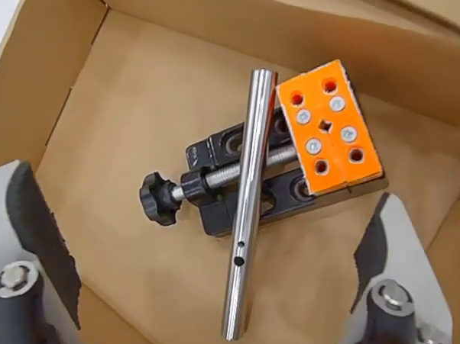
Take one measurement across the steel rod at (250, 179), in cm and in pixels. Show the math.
Real size ~ 14.6 cm
Edges: (232, 340), (264, 68)
Apparent size = sqrt((264 - 232)**2 + (340 - 68)**2) = 274 px
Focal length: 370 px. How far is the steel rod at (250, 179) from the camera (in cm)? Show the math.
Distance from the camera = focal length * real size / apparent size = 370 * 14.6 / 274 = 19.7 cm
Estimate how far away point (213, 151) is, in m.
0.208
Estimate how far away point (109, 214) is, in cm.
26.9
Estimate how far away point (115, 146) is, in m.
0.275
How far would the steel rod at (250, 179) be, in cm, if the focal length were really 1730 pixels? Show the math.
Distance from the camera = focal length * real size / apparent size = 1730 * 14.6 / 274 = 92.2 cm
